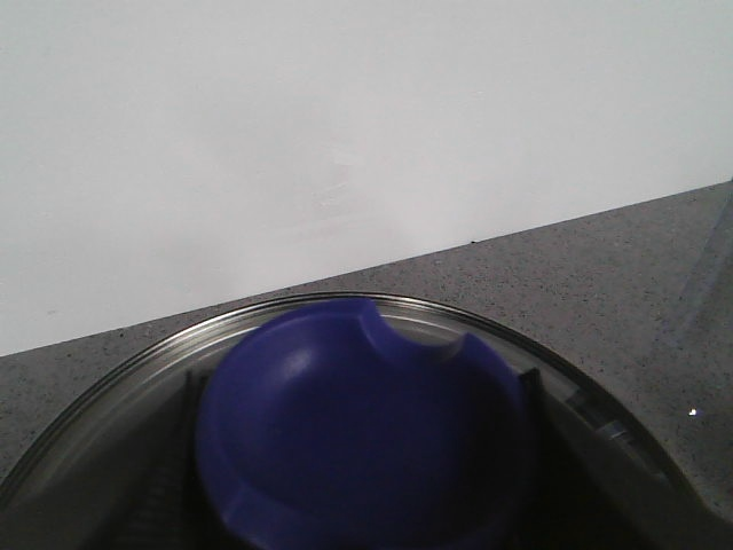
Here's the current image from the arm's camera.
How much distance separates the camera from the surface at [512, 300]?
44.3cm
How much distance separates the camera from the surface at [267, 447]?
9.4cm
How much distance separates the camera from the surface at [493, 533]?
8.5cm
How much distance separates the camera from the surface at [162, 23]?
29.5cm
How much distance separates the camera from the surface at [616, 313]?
44.1cm
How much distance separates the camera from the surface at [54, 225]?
32.9cm
